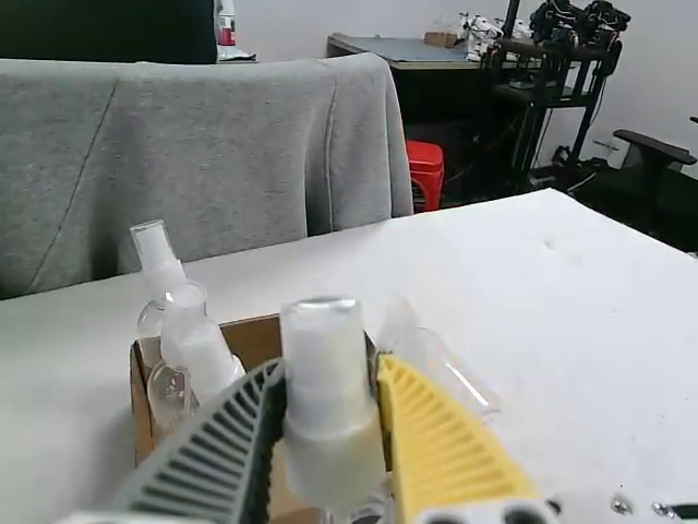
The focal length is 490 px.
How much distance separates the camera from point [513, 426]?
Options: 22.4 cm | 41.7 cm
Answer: 41.7 cm
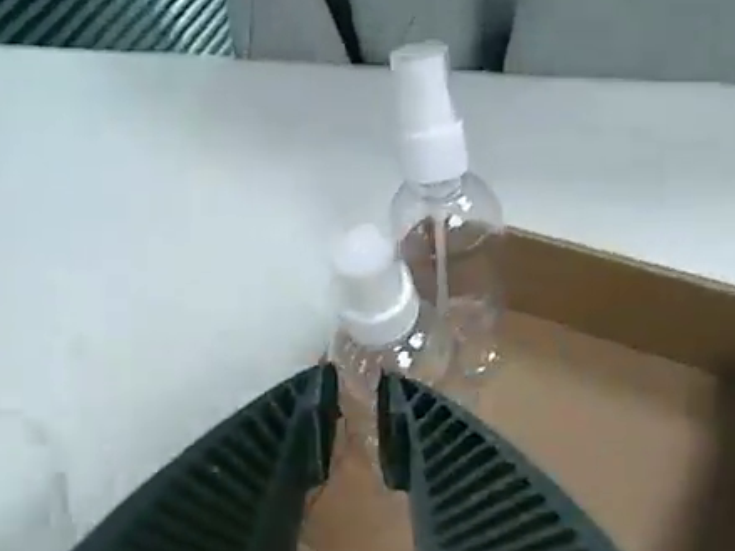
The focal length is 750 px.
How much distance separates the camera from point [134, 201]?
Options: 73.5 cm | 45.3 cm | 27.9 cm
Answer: 45.3 cm
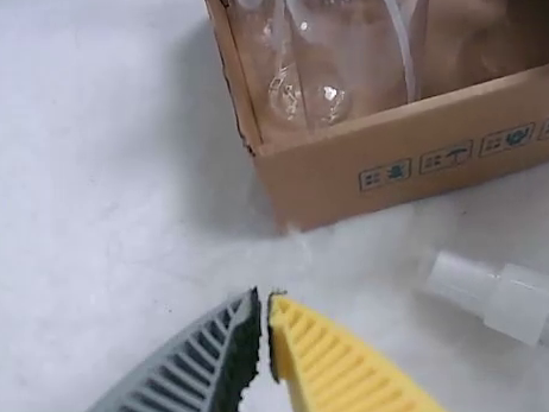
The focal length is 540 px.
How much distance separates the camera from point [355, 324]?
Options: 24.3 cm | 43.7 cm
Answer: 24.3 cm
